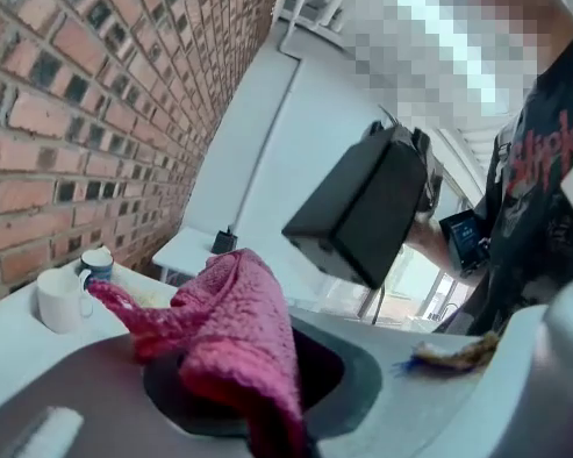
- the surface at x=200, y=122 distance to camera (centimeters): 76.1
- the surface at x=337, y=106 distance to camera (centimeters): 128.7
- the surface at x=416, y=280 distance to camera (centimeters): 241.7
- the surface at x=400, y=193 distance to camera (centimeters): 12.1
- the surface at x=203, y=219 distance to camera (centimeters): 121.2
